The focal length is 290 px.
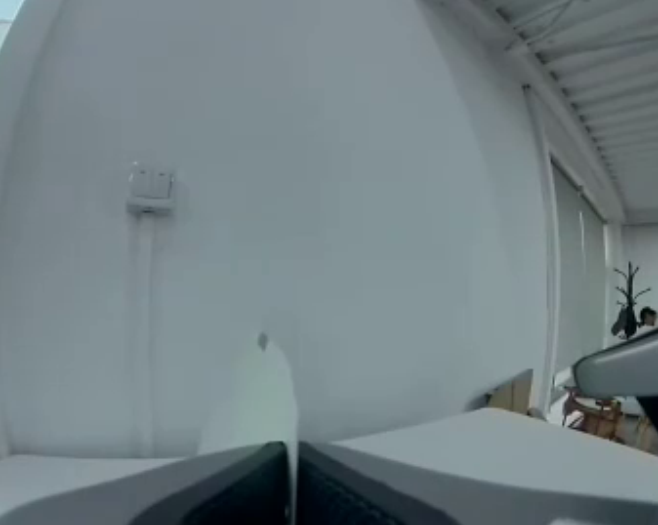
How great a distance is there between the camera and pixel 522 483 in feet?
1.277

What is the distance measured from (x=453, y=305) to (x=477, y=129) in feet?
2.437

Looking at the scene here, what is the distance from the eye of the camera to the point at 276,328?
0.596 meters

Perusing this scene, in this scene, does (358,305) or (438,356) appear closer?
(358,305)

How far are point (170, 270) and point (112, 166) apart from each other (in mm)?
231

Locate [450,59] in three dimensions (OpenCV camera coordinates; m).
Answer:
(0.519, -0.853, 1.105)

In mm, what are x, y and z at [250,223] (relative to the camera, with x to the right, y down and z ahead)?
(-160, -83, 592)

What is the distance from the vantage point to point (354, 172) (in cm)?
74.7

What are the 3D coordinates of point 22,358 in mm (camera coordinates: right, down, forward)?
(-531, 152, 329)

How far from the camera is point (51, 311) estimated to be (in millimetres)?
373

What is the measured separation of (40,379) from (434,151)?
118.6 centimetres

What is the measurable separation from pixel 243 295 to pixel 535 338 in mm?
1457

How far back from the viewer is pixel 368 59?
2.730ft

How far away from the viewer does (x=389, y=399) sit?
0.744 meters

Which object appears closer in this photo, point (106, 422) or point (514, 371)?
point (106, 422)

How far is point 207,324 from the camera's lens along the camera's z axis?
1.719 feet

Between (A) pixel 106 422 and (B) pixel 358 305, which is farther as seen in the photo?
(B) pixel 358 305

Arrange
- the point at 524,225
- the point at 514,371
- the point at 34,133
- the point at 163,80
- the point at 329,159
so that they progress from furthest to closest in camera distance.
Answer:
1. the point at 524,225
2. the point at 514,371
3. the point at 329,159
4. the point at 163,80
5. the point at 34,133

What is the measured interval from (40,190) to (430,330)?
1006mm

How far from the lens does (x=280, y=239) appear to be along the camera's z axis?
623 mm

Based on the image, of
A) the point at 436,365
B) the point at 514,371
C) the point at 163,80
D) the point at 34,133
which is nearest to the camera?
the point at 34,133

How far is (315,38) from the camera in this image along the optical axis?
0.735 m

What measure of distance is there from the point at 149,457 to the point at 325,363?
0.429 metres
